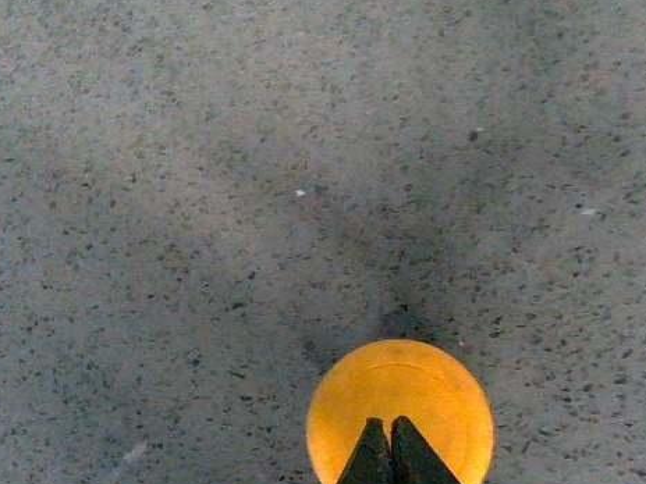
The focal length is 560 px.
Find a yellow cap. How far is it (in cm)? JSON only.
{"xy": [386, 380], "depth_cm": 11.4}
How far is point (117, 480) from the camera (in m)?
0.19
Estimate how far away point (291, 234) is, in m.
0.19
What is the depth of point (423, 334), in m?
0.18
